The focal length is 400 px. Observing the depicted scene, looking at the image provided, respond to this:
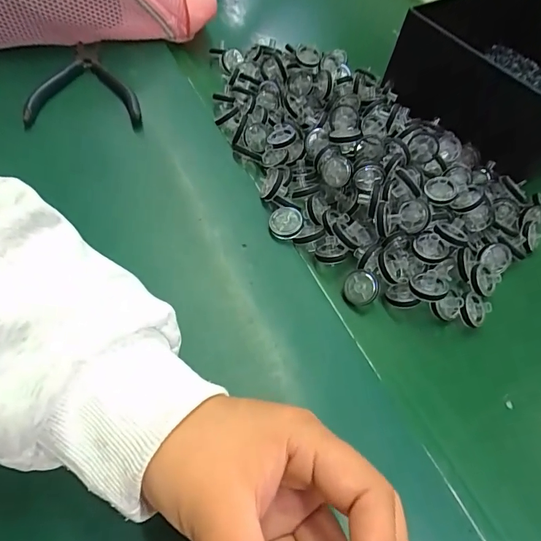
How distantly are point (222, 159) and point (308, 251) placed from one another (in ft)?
0.371

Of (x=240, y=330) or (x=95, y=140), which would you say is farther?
(x=95, y=140)

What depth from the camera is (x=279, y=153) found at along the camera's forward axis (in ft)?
1.128

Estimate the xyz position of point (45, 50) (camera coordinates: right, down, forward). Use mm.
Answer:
(-217, -212, 389)

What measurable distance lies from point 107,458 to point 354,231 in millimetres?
214

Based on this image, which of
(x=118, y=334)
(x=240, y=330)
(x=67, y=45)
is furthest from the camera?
(x=67, y=45)

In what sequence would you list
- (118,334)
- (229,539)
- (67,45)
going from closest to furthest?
(229,539)
(118,334)
(67,45)

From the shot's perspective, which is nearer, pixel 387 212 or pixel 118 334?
pixel 118 334

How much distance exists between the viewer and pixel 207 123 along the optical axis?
0.380 meters

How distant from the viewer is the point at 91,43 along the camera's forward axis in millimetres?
402

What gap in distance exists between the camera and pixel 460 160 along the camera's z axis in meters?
0.350

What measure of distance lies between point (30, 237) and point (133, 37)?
303 millimetres

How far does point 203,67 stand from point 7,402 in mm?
379

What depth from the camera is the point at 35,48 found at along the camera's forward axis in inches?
15.19

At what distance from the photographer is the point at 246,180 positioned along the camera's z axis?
0.332 metres

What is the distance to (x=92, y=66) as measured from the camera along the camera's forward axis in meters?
0.377

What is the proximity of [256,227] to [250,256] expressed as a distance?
0.081 feet

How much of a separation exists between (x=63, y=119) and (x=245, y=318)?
25.3 centimetres

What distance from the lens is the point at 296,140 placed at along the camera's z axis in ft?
1.150

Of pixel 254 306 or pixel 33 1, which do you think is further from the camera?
pixel 33 1

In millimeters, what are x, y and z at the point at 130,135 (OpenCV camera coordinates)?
(-125, -120, 359)

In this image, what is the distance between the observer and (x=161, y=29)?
417mm

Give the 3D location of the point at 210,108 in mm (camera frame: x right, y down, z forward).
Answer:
(-58, -157, 390)
